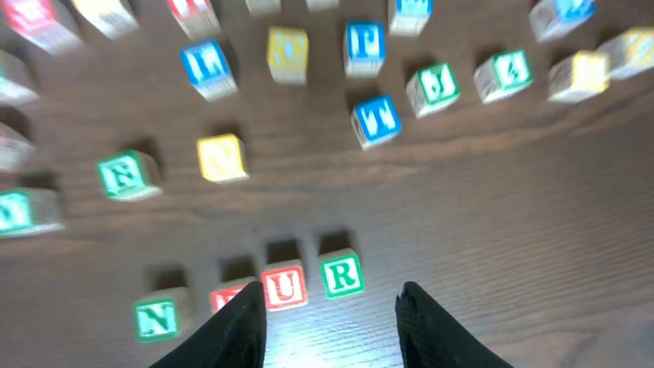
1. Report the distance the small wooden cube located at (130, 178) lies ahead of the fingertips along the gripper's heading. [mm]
154 millimetres.
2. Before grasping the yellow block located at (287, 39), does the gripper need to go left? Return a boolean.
True
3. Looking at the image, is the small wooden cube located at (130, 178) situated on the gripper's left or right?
Left.
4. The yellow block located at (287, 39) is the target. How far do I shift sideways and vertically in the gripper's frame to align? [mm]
Left by 33 millimetres, up by 60 millimetres.
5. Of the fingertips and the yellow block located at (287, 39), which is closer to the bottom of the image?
The fingertips.
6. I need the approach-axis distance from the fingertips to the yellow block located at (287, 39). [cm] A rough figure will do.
22 centimetres.
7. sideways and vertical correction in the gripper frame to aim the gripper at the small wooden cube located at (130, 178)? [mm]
Left by 150 millimetres, down by 33 millimetres.
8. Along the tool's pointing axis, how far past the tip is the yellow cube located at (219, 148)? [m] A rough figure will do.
0.17 metres.
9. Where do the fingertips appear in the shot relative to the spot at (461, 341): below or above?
Above.
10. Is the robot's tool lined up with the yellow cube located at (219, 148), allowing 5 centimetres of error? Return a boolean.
False
